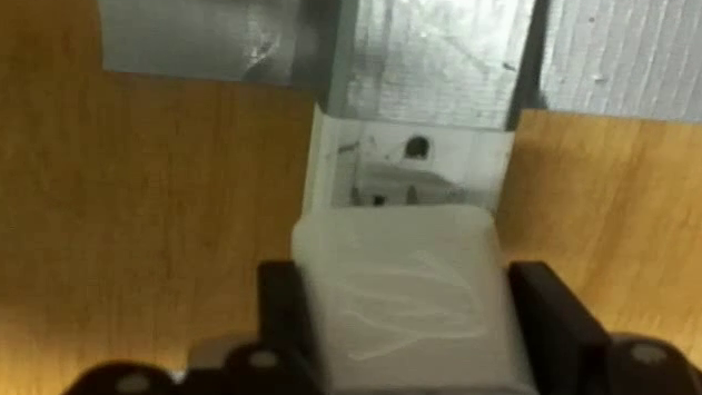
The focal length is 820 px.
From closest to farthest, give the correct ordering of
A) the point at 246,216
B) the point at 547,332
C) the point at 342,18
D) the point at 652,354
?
the point at 652,354, the point at 547,332, the point at 342,18, the point at 246,216

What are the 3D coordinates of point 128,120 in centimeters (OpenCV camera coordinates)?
(-5.6, -1.9, 20.4)

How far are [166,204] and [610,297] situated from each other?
12.6 cm

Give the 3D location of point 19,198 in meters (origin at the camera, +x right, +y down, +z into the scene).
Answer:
(-0.087, 0.000, 0.208)

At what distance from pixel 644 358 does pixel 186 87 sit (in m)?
0.126

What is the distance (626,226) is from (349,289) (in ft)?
0.339

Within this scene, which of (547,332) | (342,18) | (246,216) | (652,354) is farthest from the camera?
(246,216)

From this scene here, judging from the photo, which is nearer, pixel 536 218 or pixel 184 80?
pixel 184 80

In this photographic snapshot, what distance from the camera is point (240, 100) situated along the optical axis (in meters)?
0.206

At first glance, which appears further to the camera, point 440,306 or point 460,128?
point 460,128

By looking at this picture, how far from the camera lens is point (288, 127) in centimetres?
20.9

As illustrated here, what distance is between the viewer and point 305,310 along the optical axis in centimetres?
15.5

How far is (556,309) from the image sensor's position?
0.147 meters

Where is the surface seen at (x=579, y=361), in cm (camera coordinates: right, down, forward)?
(3.7, 2.7, 13.4)

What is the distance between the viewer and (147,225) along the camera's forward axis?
0.703 ft

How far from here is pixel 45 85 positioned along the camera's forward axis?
0.199 meters

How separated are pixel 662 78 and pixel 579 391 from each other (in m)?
0.109

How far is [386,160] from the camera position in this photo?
18.6cm

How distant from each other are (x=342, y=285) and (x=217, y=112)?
2.71 inches

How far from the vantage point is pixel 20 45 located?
19.5cm

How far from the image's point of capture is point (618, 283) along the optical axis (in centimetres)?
23.5

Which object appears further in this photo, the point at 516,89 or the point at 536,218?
the point at 536,218
